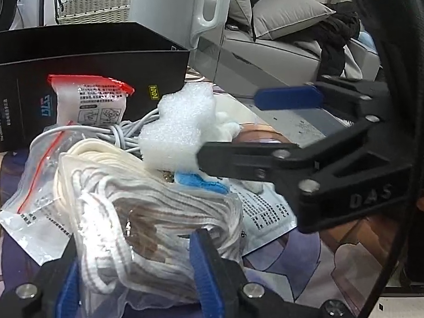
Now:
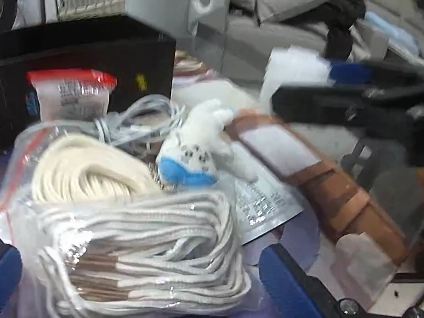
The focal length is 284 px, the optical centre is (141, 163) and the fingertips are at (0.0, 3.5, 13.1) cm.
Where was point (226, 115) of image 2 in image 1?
[233, 128]
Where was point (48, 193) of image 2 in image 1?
[72, 192]
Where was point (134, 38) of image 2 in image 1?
[149, 46]
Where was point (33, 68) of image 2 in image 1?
[52, 69]
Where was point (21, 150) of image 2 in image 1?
[38, 151]
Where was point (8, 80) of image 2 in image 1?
[25, 80]
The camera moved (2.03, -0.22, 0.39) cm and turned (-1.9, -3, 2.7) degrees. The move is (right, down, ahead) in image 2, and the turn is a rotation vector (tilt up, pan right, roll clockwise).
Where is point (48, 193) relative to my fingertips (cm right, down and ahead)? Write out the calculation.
In image 1: (72, 192)
Lens distortion: too large to triangulate
Estimated depth ≈ 14.5 cm
Right of the camera ≈ -5.0 cm
Down from the camera ≈ 1.6 cm
From the fingertips = (right, down, depth) − fingertips = (-5.0, 1.6, 14.5) − (0.0, 3.5, 13.1) = (-5.0, -1.9, 1.4) cm
Between the fingers? no
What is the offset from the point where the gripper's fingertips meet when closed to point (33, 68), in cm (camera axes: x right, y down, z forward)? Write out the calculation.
In image 1: (52, 69)
Lens distortion: too large to triangulate
Estimated depth ≈ 18.8 cm
Right of the camera ≈ -7.8 cm
Down from the camera ≈ -6.9 cm
From the fingertips = (right, down, depth) − fingertips = (-7.8, -6.9, 18.8) − (0.0, 3.5, 13.1) = (-7.8, -10.4, 5.7) cm
Between the fingers? no
